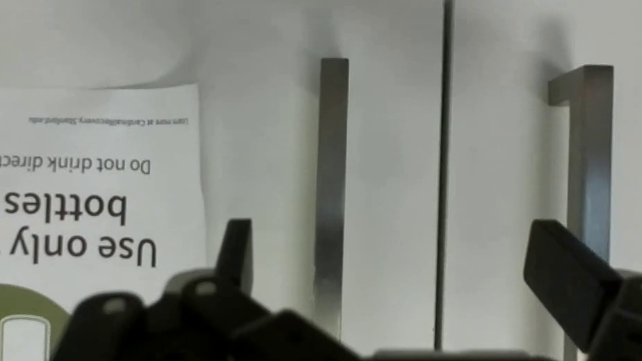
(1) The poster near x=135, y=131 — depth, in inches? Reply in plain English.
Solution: About 9.4 inches.
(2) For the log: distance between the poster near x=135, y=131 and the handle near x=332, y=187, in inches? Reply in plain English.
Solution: Approximately 3.9 inches.
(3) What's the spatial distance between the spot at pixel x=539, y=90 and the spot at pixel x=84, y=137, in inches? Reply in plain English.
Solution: The distance is about 8.5 inches.
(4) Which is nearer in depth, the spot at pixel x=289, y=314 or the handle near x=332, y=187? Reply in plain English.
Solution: The spot at pixel x=289, y=314.
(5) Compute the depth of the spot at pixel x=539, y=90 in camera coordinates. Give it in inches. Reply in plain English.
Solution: Its depth is about 9.7 inches.
